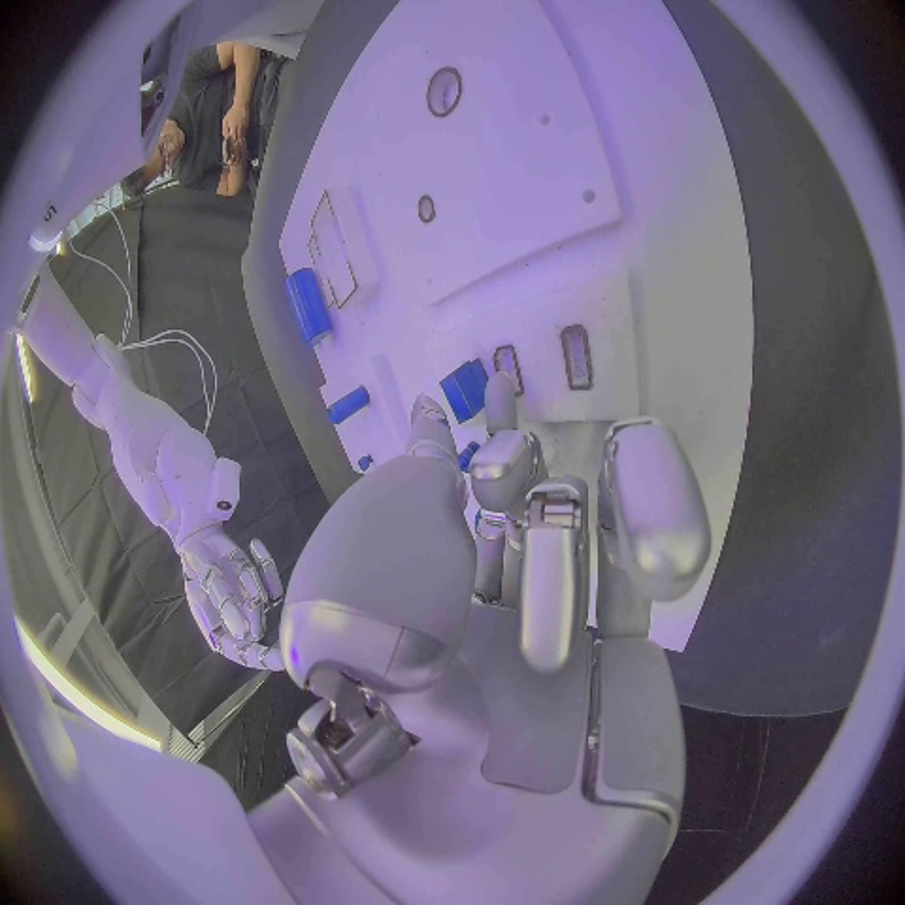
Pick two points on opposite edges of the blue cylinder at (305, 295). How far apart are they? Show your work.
Actual span ≈ 6.1 cm
Opposite edges: (297, 272), (320, 340)
Span in pixels = √((320 − 297)² + (340 − 272)²) = 72 px
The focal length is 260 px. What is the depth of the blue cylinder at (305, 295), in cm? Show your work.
Distance from the camera = focal length × actual span ÷ span in pixels = 260 × 6.1 ÷ 72 = 22.0 cm
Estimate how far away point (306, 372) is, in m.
0.367
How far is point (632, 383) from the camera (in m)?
0.092
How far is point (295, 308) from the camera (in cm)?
20.9
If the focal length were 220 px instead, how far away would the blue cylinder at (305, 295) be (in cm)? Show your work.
Distance from the camera = focal length × actual span ÷ span in pixels = 220 × 6.1 ÷ 72 = 18.6 cm
